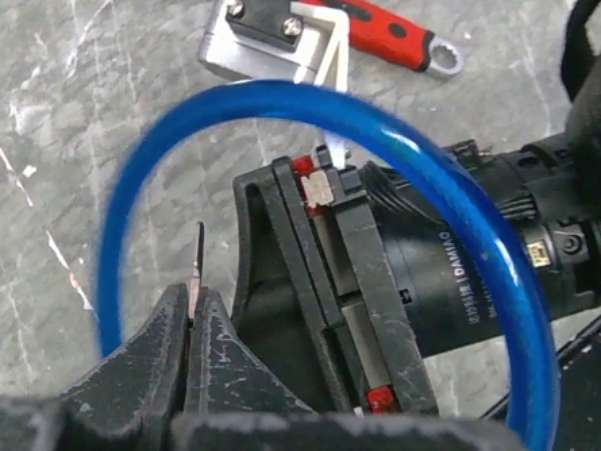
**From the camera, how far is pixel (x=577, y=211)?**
Close to 0.170 metres.

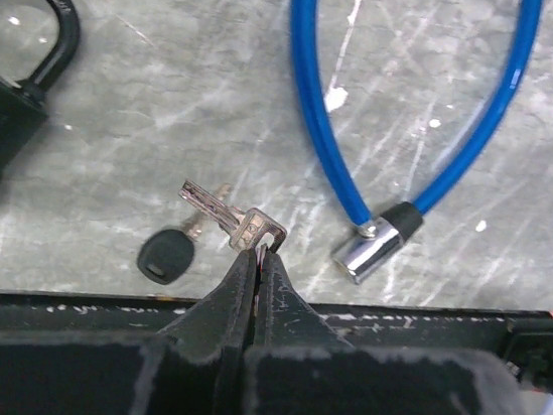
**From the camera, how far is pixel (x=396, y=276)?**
Close to 0.314 metres.

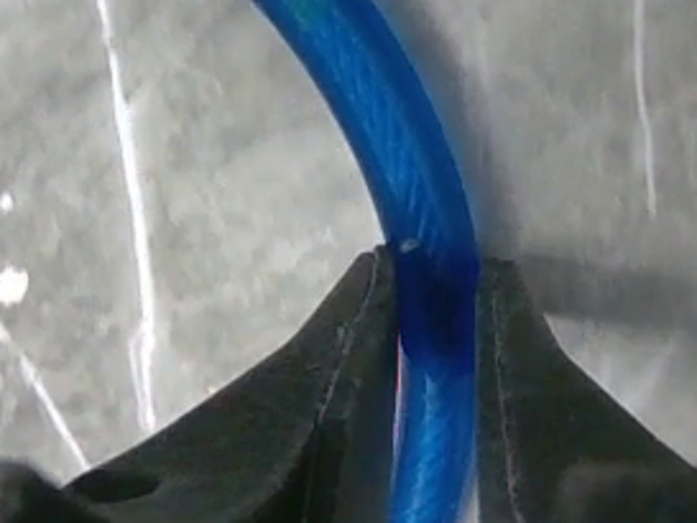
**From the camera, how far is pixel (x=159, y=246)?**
Close to 0.173 metres.

